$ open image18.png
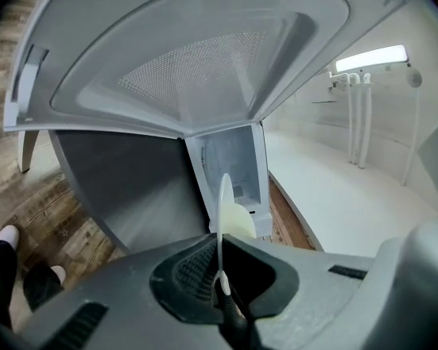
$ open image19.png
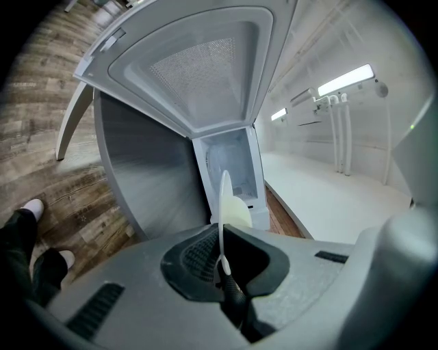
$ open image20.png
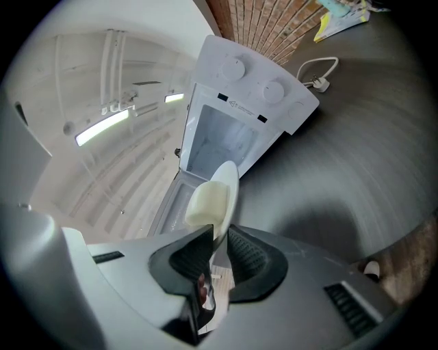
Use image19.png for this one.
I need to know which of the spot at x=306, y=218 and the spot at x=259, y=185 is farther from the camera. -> spot at x=306, y=218
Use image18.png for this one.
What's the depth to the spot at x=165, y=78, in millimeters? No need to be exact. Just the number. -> 85
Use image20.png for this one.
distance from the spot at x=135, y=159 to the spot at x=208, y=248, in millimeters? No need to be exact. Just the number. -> 4412
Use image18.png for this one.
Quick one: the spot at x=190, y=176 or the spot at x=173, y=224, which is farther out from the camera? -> spot at x=190, y=176
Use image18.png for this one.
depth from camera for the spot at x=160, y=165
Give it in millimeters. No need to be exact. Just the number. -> 243
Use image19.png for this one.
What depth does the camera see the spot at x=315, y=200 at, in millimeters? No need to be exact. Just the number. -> 939
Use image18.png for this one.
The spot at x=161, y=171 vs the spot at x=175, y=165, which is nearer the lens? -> spot at x=161, y=171
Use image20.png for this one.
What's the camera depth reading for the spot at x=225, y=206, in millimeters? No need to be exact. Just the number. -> 117
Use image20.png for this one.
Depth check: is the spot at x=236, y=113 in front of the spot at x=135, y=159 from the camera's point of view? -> yep
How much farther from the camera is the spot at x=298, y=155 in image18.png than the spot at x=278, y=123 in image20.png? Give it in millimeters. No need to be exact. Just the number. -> 1831
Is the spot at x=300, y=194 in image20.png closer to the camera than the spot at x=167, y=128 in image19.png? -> yep
